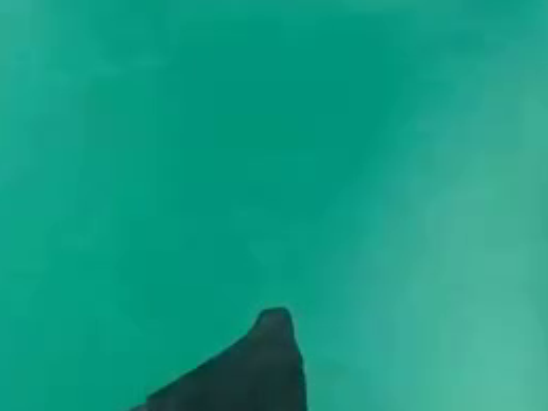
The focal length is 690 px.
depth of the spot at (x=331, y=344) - 22 centimetres
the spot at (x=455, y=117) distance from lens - 25 centimetres
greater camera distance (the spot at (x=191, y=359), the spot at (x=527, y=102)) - the spot at (x=527, y=102)
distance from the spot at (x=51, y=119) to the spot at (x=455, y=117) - 14 centimetres
